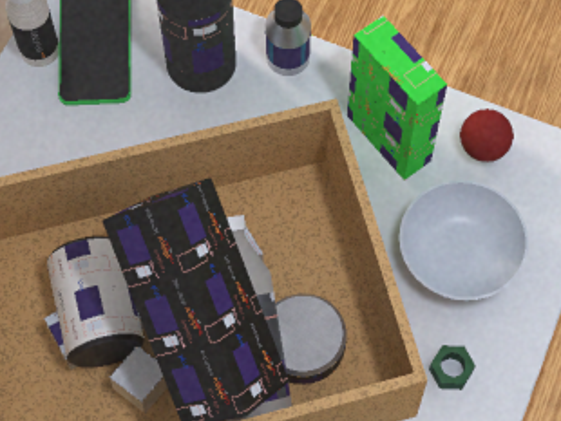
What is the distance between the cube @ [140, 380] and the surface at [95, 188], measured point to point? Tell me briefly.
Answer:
Around 0.20 m, point to point.
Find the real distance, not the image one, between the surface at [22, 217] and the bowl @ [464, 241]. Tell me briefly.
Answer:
Roughly 0.45 m.
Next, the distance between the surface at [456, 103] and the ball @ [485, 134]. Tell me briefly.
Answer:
That's roughly 0.09 m.
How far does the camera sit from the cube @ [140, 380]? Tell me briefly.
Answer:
Looks like 1.35 m.
